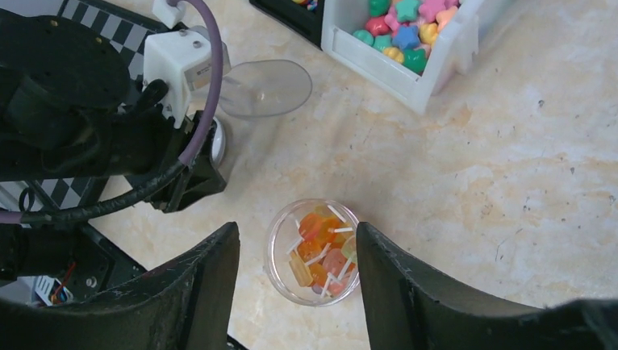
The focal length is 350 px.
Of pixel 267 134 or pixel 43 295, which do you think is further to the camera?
pixel 43 295

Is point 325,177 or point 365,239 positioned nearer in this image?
point 365,239

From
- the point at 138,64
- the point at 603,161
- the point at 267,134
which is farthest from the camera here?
the point at 138,64

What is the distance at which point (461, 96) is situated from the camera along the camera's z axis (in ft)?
0.984

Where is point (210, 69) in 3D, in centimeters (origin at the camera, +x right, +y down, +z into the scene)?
(-7.2, -7.7, 25.5)

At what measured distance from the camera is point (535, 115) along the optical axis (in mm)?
272

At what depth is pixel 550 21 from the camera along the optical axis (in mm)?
281

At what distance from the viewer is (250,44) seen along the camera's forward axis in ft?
1.384

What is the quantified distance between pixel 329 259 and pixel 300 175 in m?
0.101

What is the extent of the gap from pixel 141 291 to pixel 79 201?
49.4 centimetres

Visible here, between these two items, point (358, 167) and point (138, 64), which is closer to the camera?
point (358, 167)

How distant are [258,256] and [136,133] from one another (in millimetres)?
168

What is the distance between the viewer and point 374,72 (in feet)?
0.992

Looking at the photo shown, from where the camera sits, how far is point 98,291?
17.34 inches

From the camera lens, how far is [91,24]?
21.94 inches

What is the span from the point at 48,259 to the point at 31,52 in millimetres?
384

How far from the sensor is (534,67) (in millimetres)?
279

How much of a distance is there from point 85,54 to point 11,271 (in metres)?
0.363

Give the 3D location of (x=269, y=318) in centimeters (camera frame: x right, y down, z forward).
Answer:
(-3.9, 14.0, 33.7)

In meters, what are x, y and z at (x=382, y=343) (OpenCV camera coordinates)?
(0.021, 0.049, 0.100)

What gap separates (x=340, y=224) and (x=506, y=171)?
0.448ft

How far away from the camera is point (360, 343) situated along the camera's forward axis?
0.967 feet

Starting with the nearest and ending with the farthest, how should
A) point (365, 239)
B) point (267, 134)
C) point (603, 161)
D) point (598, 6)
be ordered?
point (365, 239)
point (603, 161)
point (598, 6)
point (267, 134)
